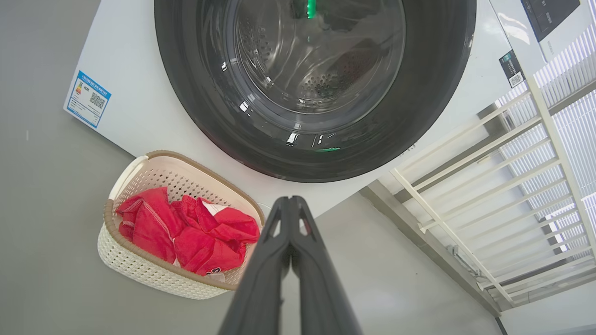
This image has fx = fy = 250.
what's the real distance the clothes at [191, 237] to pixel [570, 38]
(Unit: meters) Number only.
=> 0.77
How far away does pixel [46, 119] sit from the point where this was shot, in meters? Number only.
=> 0.51
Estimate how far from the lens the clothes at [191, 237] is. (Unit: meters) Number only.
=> 0.48
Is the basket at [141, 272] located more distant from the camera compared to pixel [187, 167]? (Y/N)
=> N
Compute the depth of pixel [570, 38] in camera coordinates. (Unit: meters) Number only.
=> 0.40
